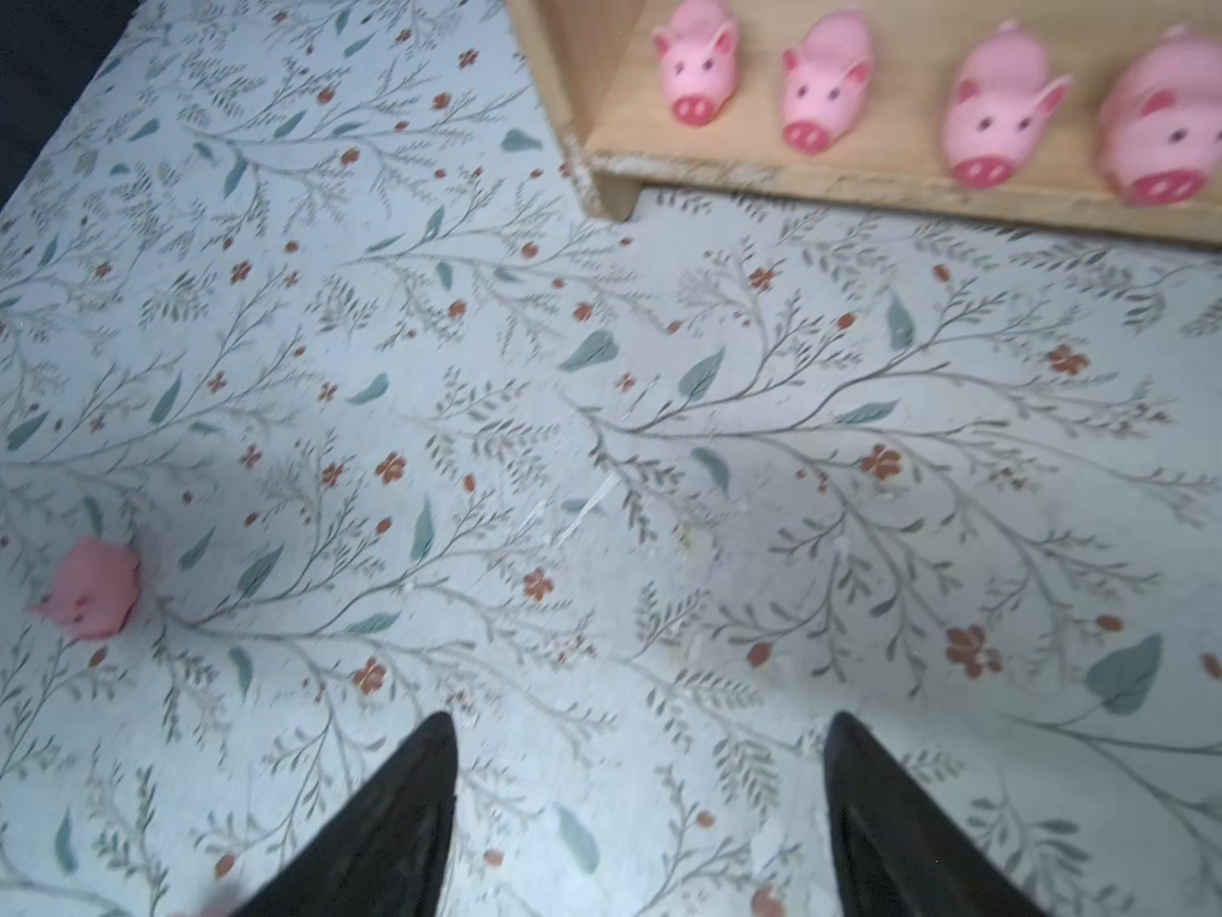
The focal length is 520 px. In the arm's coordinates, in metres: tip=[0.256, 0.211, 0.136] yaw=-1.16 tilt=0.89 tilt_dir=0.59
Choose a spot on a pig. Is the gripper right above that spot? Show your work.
Pig: at (93, 587)
Going straight down, the gripper lands at: (700, 705)
Offset right in the image ≈ -0.302 m
Offset up in the image ≈ 0.051 m
Image right, in the arm's axes = (cos(yaw), sin(yaw)) = (cos(-1.16), sin(-1.16)) = (0.399, -0.917)
Image up, in the arm's axes = (-sin(yaw), cos(yaw)) = (0.917, 0.399)
Move = offset right × image right + offset up × image up = -0.302 × (0.399, -0.917) + 0.051 × (0.917, 0.399) = (-0.074, 0.297) m
Goal = tip + move = (0.256, 0.211) + (-0.074, 0.297) = (0.182, 0.508) m
Distance to move = √((-0.074)² + 0.297²) = 0.306 m
Lined up (within 0.02 m)? 0.306 ≥ 0.02, so no
